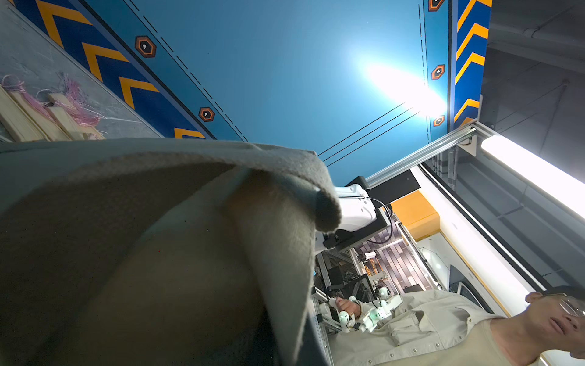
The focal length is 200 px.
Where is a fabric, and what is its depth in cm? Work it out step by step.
Location: (433, 321)
Edges: (330, 344), (480, 308)
Size in the image = √((480 − 330)² + (344 − 308)²) = 154 px
Real size ≈ 61.2 cm
Depth = focal length × real size / size in the image = 200 × 61.2 / 154 = 79.5 cm
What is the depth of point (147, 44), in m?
0.494
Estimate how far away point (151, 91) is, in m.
0.563
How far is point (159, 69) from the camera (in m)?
0.532
